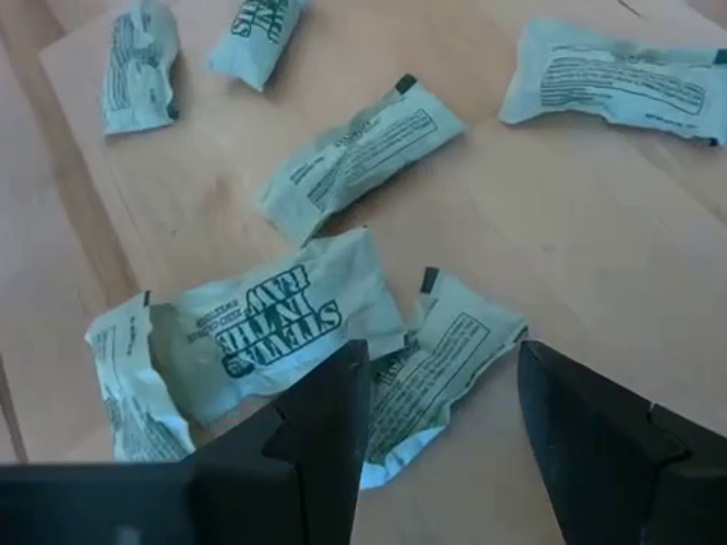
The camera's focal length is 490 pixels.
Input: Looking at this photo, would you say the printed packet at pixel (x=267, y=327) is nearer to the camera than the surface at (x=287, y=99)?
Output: yes
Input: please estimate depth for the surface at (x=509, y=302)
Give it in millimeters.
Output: 114 millimeters
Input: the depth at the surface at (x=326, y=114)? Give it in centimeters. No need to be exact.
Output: 15 centimeters
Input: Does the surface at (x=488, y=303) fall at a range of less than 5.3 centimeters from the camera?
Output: no
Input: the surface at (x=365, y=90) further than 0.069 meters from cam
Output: yes
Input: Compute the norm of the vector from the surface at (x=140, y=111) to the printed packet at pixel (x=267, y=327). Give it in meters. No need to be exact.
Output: 0.10 meters
